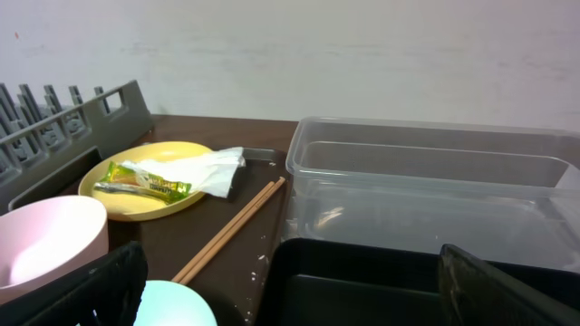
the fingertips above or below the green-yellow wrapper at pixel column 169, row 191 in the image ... below
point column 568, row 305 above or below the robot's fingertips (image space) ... below
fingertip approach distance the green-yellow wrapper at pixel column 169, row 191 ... 26 cm
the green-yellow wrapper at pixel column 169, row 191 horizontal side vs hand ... left
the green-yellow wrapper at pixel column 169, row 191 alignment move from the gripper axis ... 15 cm left / 12 cm down
